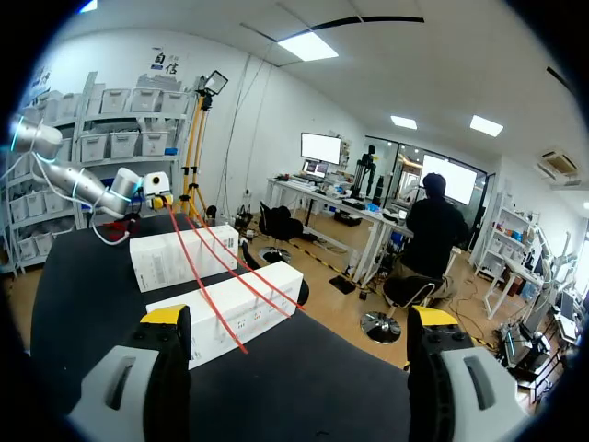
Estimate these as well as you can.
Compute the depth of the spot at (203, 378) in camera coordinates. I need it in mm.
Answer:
205
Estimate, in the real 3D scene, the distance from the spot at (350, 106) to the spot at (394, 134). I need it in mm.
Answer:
1960
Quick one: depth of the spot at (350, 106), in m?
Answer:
3.776
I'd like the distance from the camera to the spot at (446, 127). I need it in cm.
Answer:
269.1
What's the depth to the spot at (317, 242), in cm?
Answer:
273.0
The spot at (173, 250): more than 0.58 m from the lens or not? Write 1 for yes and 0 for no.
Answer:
0
